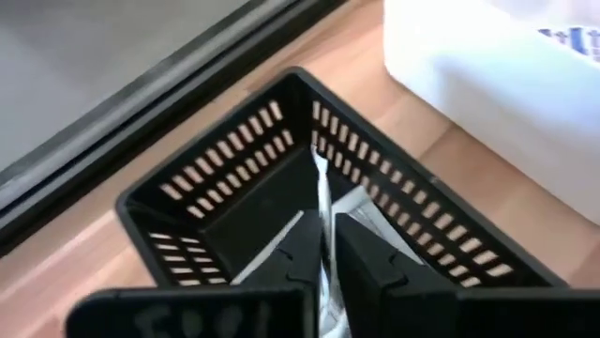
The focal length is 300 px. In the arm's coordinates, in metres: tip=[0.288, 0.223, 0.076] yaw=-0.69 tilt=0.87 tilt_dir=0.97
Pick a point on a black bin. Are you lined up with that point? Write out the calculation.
Black bin: pixel (234, 178)
Going straight down, the gripper lands at: (334, 265)
Offset right in the picture ≈ -0.054 m
Offset up in the picture ≈ 0.045 m
Picture right, in the arm's axes = (cos(yaw), sin(yaw)) = (cos(-0.69), sin(-0.69)) = (0.771, -0.637)
Picture up, in the arm's axes = (-sin(yaw), cos(yaw)) = (0.637, 0.771)
Move = offset right × picture right + offset up × picture up = -0.054 × (0.771, -0.637) + 0.045 × (0.637, 0.771) = (-0.013, 0.069) m
New position = tip + move = (0.288, 0.223) + (-0.013, 0.069) = (0.275, 0.292) m
Length of the move = √((-0.013)² + 0.069²) = 0.070 m
Lined up (within 0.02 m)? 0.070 ≥ 0.02, so no
